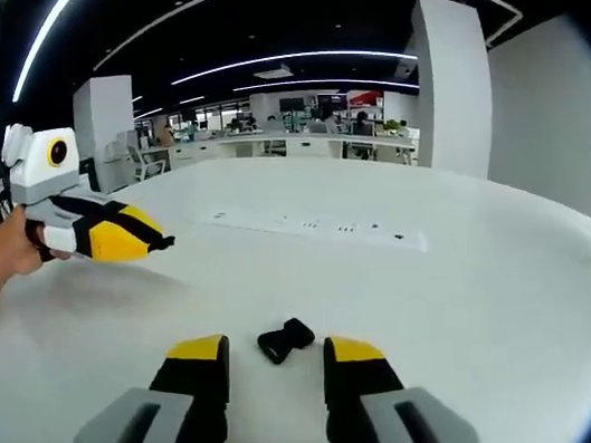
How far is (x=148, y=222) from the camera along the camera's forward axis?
168mm

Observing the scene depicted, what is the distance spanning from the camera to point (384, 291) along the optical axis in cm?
16.7

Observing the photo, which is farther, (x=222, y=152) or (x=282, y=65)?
(x=282, y=65)

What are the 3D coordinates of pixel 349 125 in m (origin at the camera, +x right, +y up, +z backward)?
(0.913, 1.612, -3.665)

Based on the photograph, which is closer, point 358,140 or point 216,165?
point 216,165

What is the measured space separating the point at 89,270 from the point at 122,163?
439.3 cm

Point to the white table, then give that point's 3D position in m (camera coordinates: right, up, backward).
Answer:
(456,306), at (0.126, -0.062, -0.143)

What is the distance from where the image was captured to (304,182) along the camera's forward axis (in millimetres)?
476

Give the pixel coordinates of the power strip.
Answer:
(311,227)

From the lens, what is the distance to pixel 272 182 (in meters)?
0.485

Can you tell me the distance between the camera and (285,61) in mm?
4144

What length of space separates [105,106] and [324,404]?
5001 mm

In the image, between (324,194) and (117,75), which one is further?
(117,75)

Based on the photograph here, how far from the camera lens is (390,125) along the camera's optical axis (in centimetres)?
409.8

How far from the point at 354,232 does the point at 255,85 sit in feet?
17.146

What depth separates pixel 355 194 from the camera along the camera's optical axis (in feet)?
1.298

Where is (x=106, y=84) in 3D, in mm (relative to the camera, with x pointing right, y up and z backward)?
(-3413, 2706, -2775)

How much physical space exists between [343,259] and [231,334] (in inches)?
4.73

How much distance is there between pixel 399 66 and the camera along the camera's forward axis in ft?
12.499
